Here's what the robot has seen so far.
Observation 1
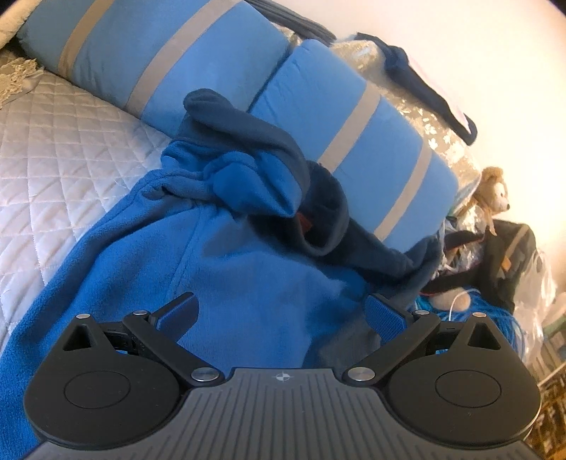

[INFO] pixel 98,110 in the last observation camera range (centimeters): 33.2
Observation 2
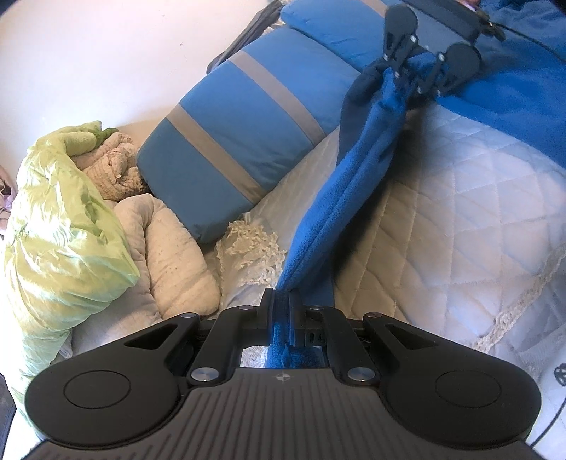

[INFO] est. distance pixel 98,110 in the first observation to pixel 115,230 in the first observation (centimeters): 30.6
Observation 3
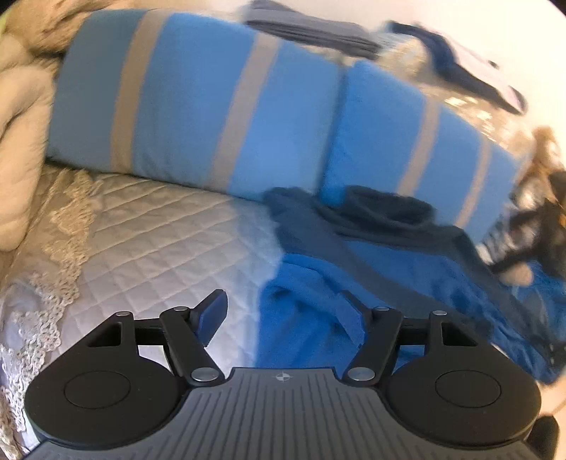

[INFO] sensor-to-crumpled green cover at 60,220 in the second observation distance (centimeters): 25.8
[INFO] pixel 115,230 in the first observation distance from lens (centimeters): 19.6
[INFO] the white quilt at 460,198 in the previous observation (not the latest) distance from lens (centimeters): 20.0
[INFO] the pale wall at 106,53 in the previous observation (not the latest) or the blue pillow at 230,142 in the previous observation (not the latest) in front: blue pillow
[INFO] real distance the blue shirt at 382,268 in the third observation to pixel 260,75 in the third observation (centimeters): 42.5
